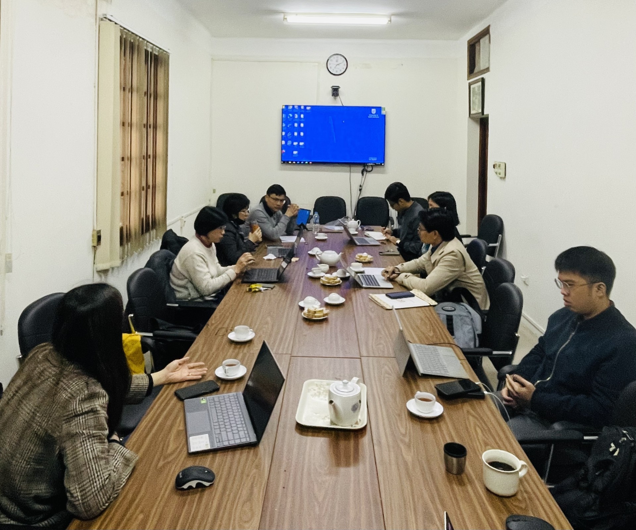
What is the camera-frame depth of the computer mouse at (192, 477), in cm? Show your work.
Edge pixels: (175, 480), (215, 475)
Actual size across the line of sight ≈ 10.2 cm
Size in the image = √((215 - 175)² + (480 - 475)²) = 40 px
Focal length ≈ 550 px
Distance = focal length · actual size / size in the image = 550 · 10.2 / 40 = 140.2 cm
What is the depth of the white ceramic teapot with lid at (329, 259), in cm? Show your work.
Edge pixels: (319, 257), (340, 257)
Actual size across the line of sight ≈ 15.5 cm
Size in the image = 340 - 319 = 21 px
Distance = focal length · actual size / size in the image = 550 · 15.5 / 21 = 406.0 cm
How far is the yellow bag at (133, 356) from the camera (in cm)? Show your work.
Edge pixels: (130, 333), (136, 374)
Actual size across the line of sight ≈ 18.6 cm
Size in the image = √((136 - 130)² + (374 - 333)²) = 41 px
Distance = focal length · actual size / size in the image = 550 · 18.6 / 41 = 249.5 cm
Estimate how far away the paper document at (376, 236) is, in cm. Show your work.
Edge pixels: (364, 234), (386, 237)
Actual size across the line of sight ≈ 22.1 cm
Size in the image = √((386 - 364)² + (237 - 234)²) = 22 px
Distance = focal length · actual size / size in the image = 550 · 22.1 / 22 = 552.5 cm
